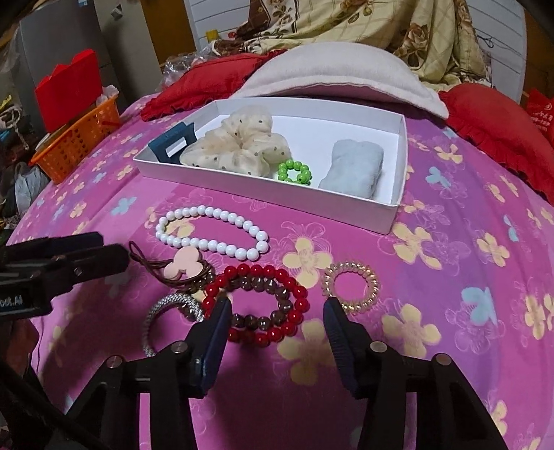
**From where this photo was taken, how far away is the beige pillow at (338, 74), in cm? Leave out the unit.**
34.2

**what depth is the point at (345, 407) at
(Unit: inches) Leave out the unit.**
3.8

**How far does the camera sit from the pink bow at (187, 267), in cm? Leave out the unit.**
17.2

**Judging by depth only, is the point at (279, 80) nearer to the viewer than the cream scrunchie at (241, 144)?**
No.

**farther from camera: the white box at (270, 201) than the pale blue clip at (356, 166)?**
Yes.

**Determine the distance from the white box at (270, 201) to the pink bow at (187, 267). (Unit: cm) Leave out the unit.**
9.6

